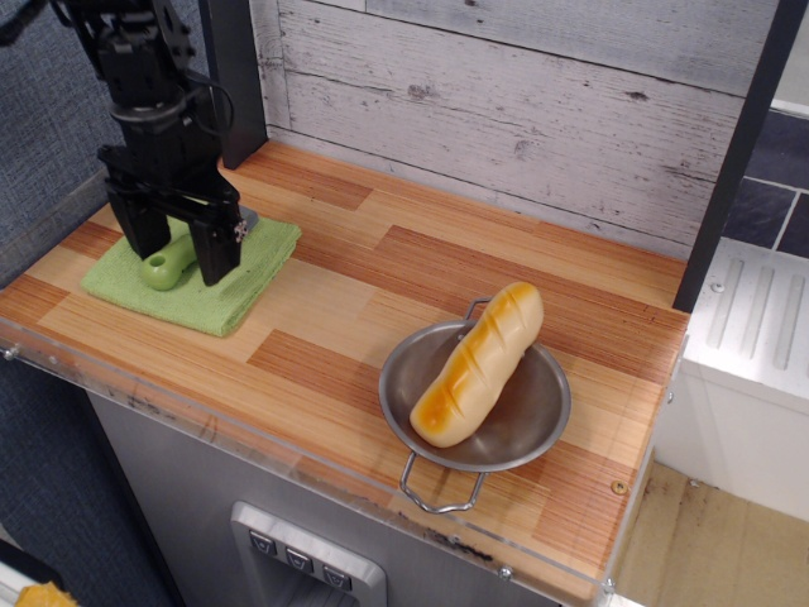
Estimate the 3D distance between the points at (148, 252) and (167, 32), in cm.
15.7
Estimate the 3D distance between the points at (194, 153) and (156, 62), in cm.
6.1
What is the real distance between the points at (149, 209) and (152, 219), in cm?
0.6
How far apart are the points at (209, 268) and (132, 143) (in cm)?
8.1
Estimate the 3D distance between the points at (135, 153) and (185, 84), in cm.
4.7
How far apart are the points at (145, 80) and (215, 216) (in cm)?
8.0
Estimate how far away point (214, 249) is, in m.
0.43
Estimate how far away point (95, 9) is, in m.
0.36
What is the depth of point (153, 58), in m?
0.38
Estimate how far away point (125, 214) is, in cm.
45.7
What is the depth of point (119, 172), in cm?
45.5
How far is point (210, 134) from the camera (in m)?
0.44
